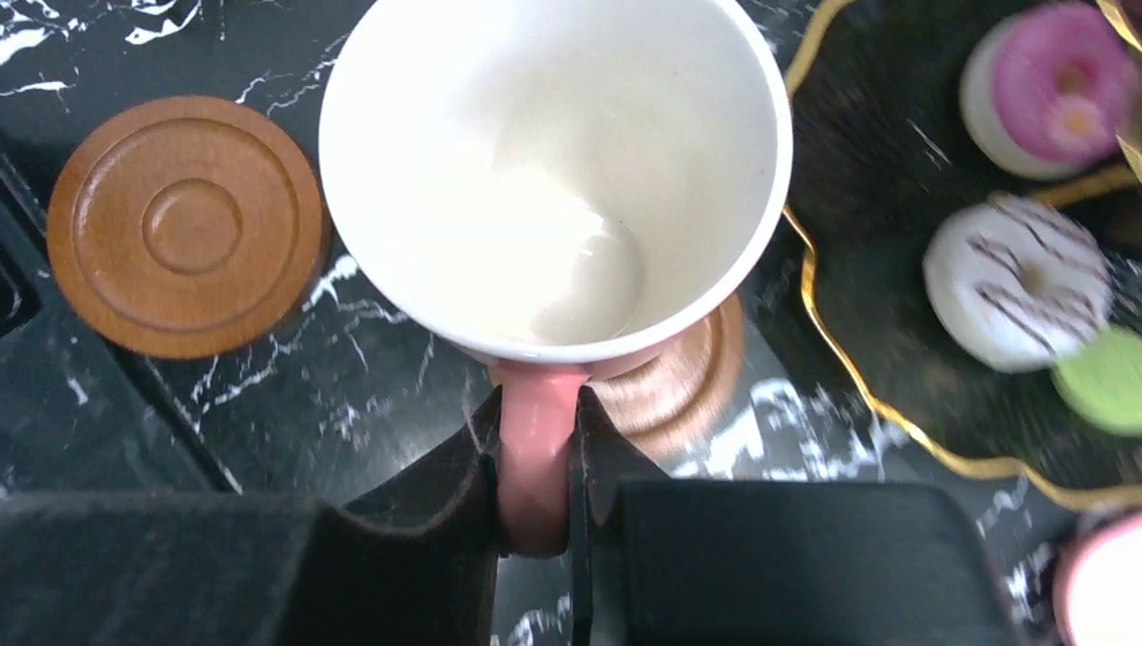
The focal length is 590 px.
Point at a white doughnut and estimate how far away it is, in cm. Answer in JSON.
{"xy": [1025, 284], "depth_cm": 23.3}
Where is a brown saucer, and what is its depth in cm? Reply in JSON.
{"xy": [680, 384], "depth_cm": 24.6}
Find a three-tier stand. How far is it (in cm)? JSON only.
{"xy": [867, 229], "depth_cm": 26.4}
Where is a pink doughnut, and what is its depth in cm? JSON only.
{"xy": [1057, 81], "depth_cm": 23.4}
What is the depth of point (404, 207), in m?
0.119
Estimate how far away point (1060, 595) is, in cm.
24.6
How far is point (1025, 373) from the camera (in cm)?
25.8
